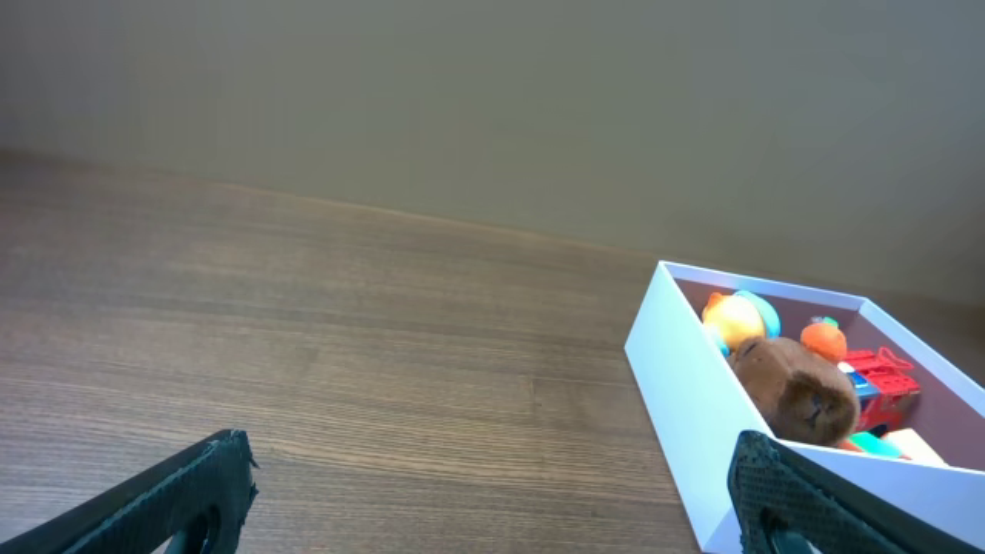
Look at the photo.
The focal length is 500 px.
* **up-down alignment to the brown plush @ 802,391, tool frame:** down 10.0 cm
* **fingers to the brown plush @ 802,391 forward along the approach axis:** 14.3 cm
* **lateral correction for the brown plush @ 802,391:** right 16.7 cm
